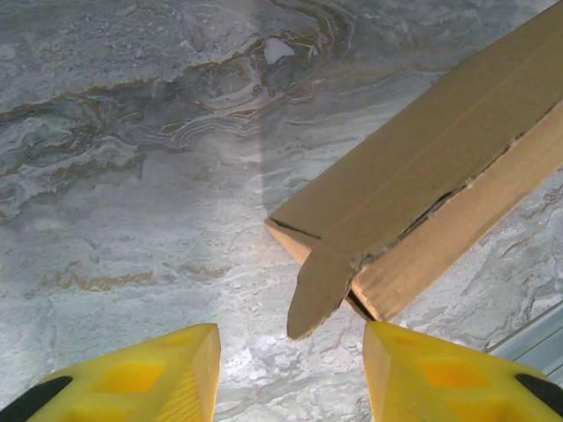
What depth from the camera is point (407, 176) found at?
13.7cm

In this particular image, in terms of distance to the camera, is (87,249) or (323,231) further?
(87,249)

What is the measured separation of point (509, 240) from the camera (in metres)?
0.286

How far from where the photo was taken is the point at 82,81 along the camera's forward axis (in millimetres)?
234

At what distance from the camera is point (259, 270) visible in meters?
0.255

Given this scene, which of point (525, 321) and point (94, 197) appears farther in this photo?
point (525, 321)

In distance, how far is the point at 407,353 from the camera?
0.070m

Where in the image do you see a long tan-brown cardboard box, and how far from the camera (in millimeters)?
(422, 184), 121 millimeters

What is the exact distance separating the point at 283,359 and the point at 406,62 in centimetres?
24.8

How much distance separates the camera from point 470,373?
6.6 cm

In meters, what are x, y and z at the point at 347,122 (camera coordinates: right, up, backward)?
(0.050, 0.067, -0.263)

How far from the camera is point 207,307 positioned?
0.819 feet

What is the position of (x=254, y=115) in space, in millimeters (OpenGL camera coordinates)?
(-20, 70, -252)

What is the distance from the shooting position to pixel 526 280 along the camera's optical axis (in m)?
0.289

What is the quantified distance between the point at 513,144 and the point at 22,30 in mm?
289

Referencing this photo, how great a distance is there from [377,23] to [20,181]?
280 millimetres

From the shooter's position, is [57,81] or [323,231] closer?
[323,231]

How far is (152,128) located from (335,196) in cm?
14.3
